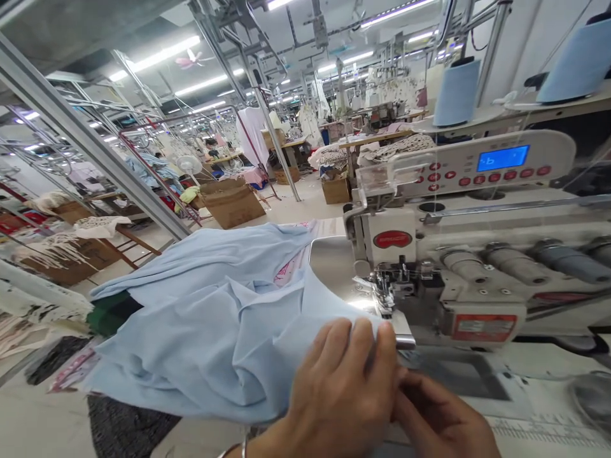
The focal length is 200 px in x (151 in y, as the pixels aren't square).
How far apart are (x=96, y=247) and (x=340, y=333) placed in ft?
8.88

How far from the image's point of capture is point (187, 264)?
1.470 ft

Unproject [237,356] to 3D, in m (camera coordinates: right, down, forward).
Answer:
(-0.093, 0.230, 0.267)

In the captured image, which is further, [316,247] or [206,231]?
[206,231]

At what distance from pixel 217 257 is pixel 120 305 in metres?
0.23

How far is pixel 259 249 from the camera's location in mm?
476

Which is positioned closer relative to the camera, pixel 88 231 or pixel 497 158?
pixel 497 158

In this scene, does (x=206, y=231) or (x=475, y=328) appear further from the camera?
(x=206, y=231)

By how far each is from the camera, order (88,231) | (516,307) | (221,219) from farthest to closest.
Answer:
(221,219), (88,231), (516,307)

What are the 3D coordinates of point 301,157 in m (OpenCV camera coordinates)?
(-0.082, -1.828, 3.842)

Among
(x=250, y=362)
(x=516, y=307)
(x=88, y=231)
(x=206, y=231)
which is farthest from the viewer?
(x=88, y=231)

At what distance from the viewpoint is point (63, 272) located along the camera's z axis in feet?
6.13

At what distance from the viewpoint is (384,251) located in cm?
20.3

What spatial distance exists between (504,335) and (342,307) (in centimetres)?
17.2

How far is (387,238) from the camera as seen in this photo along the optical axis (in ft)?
0.64

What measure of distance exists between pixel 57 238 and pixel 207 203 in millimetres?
1554

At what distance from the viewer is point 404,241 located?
0.19m

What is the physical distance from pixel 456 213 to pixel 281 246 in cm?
37.7

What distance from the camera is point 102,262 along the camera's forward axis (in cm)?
200.7

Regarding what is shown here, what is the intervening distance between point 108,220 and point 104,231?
0.503ft

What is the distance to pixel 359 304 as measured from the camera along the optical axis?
0.25 meters

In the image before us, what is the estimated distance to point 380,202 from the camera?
0.17 meters

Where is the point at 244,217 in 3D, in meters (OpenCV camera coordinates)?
(-0.686, -0.168, 2.195)
